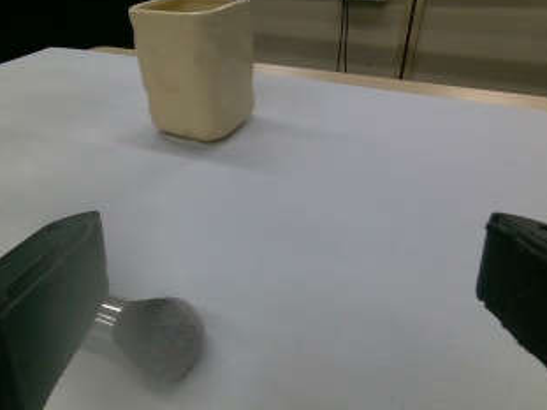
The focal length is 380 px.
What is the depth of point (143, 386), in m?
0.166
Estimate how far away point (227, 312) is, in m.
0.196
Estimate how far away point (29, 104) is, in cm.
44.2
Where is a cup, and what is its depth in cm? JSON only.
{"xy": [190, 27], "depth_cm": 27.9}
